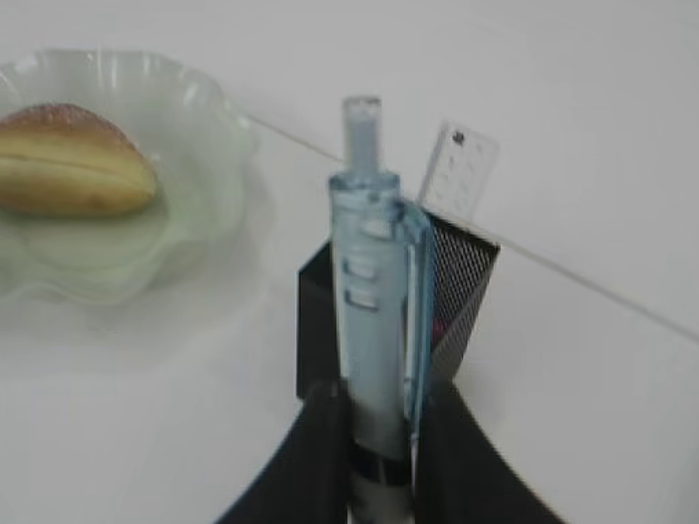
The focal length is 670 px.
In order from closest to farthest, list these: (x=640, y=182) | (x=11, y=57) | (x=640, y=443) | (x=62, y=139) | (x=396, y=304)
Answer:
(x=396, y=304), (x=640, y=443), (x=62, y=139), (x=640, y=182), (x=11, y=57)

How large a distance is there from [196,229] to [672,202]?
1.166 feet

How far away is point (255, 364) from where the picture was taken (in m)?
0.410

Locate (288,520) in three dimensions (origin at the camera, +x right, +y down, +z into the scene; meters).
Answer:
(-0.007, 0.029, 0.077)

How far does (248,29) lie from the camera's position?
0.618m

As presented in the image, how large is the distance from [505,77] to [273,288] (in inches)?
11.89

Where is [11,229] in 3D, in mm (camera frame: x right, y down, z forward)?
(-218, -21, 453)

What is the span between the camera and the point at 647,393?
40.9 cm

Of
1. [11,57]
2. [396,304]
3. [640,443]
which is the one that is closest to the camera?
[396,304]

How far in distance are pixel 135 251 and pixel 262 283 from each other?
85 mm

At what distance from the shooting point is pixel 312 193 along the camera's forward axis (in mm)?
498

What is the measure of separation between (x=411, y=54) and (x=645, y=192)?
238mm

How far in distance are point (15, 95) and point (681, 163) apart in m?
0.502

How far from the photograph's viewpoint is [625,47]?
0.635 m

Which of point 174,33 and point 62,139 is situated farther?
point 174,33

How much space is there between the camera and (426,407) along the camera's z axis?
0.342 ft

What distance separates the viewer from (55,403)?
0.390 metres

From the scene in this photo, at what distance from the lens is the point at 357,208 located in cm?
9.6

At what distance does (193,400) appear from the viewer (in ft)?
1.292

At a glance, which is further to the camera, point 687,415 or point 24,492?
point 687,415

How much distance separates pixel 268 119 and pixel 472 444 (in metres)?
0.481

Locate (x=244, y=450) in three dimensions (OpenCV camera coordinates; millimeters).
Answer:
(-57, 103, 375)

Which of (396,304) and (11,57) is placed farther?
(11,57)
